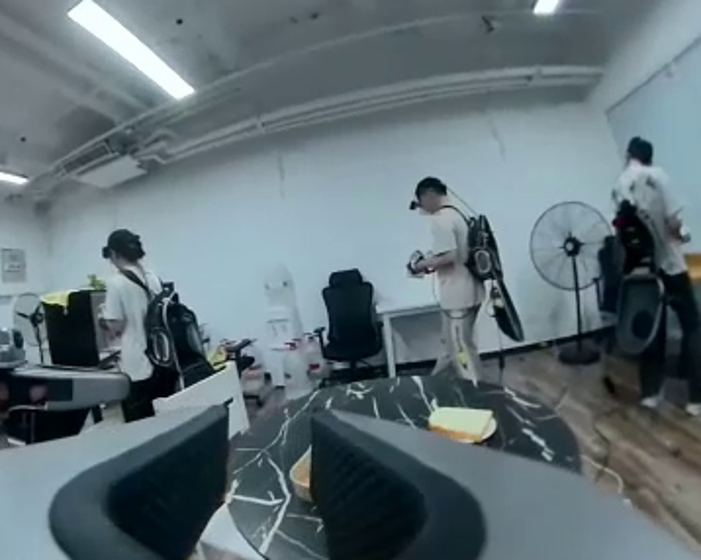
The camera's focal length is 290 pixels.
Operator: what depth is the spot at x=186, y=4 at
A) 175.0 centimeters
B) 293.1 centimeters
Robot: A
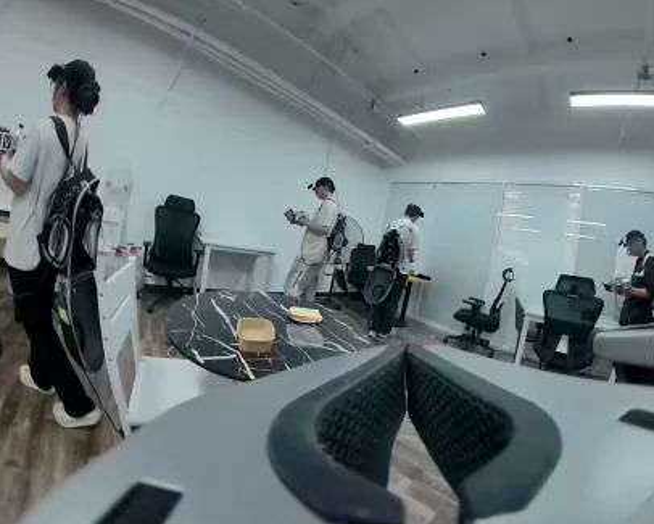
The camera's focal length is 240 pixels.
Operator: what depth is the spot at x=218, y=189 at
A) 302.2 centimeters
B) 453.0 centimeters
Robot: A
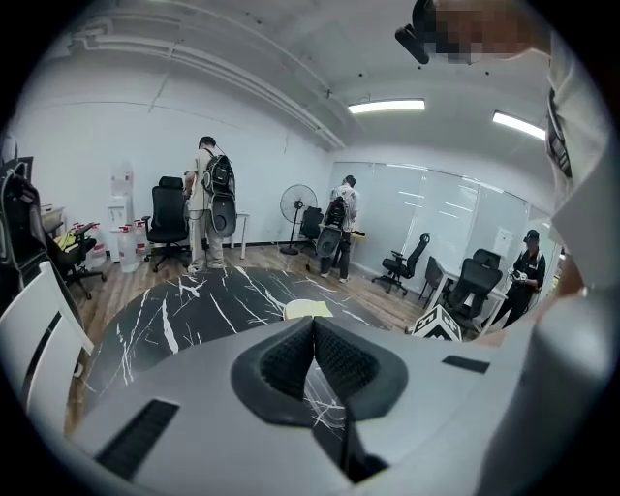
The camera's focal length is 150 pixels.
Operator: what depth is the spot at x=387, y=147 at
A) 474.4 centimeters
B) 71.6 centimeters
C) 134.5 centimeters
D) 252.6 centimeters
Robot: D
